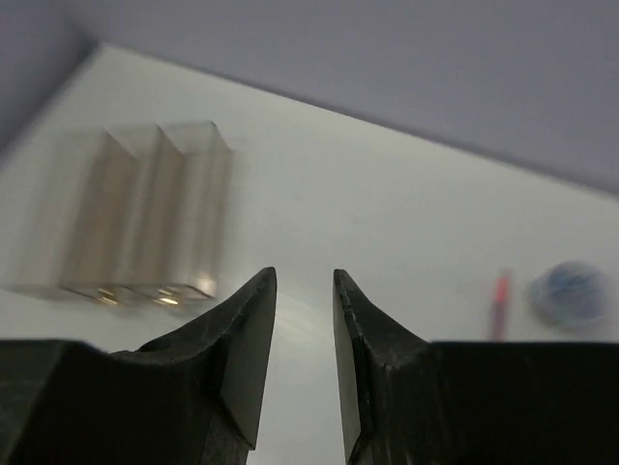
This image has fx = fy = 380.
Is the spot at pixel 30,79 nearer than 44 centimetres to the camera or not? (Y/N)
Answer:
N
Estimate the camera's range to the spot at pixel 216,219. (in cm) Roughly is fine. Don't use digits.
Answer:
fifty-five centimetres
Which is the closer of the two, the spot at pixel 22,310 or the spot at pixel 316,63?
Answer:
the spot at pixel 316,63
